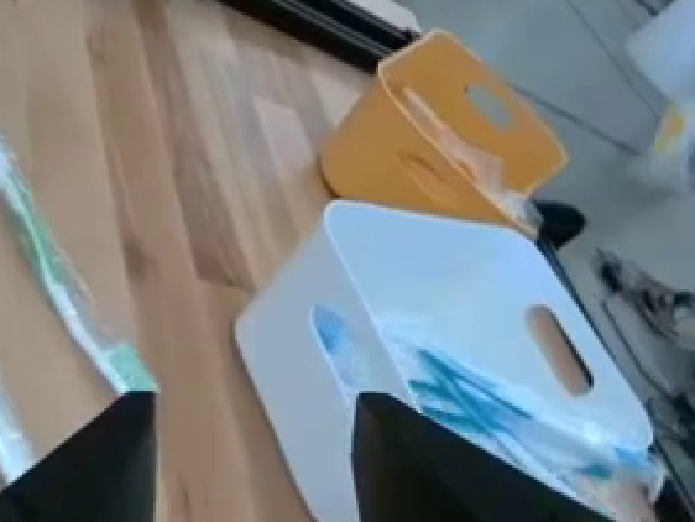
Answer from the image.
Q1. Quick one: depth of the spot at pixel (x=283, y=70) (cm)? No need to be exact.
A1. 63

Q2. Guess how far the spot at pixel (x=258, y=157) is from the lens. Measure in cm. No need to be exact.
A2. 52

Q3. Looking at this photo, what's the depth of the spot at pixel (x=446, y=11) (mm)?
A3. 4283

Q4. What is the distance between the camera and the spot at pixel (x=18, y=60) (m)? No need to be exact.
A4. 0.41

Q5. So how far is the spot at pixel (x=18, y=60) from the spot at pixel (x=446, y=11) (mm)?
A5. 4092

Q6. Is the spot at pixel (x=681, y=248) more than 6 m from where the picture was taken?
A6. no

